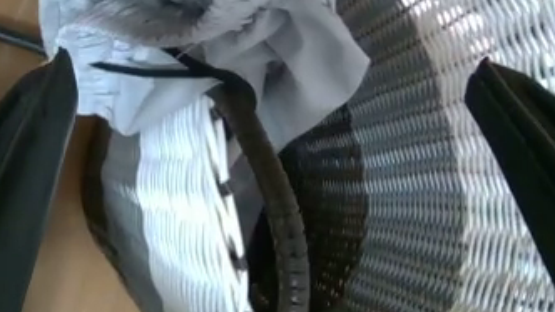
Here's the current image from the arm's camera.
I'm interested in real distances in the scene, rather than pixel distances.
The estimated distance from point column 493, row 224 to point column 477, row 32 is 173 mm.
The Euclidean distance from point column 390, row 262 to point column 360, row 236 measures 62 mm.
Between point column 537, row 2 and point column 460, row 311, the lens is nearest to point column 537, row 2.
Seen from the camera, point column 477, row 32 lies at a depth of 479 mm.
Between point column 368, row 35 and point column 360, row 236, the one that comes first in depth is point column 368, row 35.
